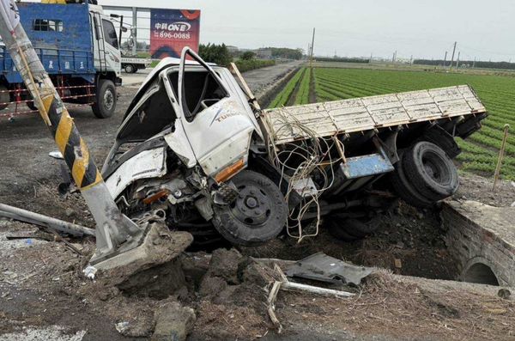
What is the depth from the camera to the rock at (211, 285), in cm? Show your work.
Opposite edges: (199, 286), (226, 286)
Actual size across the view ≈ 24.1 cm
Size in pixels = 226 - 199 = 27 px
Focal length ≈ 440 px
Depth = focal length · actual size / size in pixels = 440 · 24.1 / 27 = 392.7 cm
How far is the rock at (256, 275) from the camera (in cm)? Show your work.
Opposite edges: (243, 269), (275, 279)
Actual size across the view ≈ 30.6 cm
Size in pixels = √((275 - 243)² + (279 - 269)²) = 34 px
Depth = focal length · actual size / size in pixels = 440 · 30.6 / 34 = 396.0 cm
